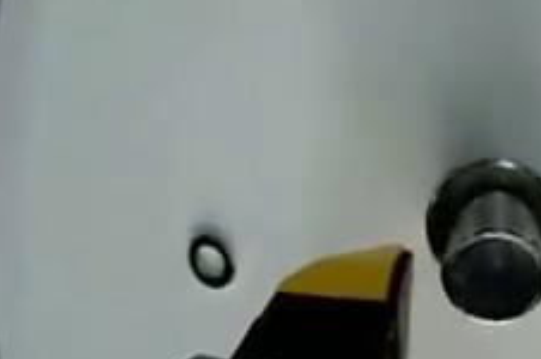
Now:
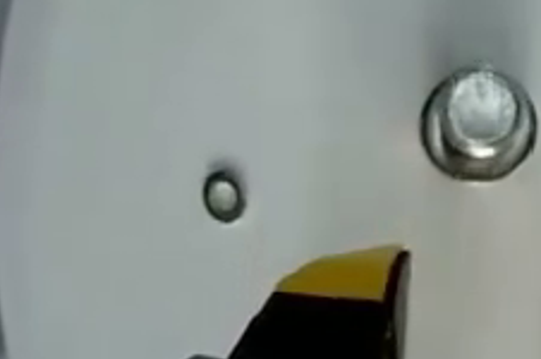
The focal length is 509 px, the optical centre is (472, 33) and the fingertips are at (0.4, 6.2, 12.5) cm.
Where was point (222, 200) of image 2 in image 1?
[210, 265]
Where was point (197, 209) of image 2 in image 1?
[182, 267]
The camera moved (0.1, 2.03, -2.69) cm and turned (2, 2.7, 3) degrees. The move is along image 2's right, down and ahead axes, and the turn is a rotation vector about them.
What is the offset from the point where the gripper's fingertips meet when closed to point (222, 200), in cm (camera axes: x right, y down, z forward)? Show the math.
In image 1: (210, 265)
Lens distortion: too large to triangulate
Depth ≈ 16.3 cm
Right of the camera ≈ -9.1 cm
Down from the camera ≈ 6.1 cm
Offset = (right, down, depth) − fingertips = (-9.1, 6.1, 16.3) − (0.4, 6.2, 12.5) = (-9.5, -0.1, 3.8) cm
Would closing now pinch that exact spot? no
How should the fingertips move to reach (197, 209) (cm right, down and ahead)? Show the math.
In image 1: (182, 267)
Lens distortion: too large to triangulate
Depth ≈ 16.2 cm
Right of the camera ≈ -10.3 cm
Down from the camera ≈ 6.6 cm
Offset = (right, down, depth) − fingertips = (-10.3, 6.6, 16.2) − (0.4, 6.2, 12.5) = (-10.7, 0.4, 3.7) cm
Would closing now pinch that exact spot? no
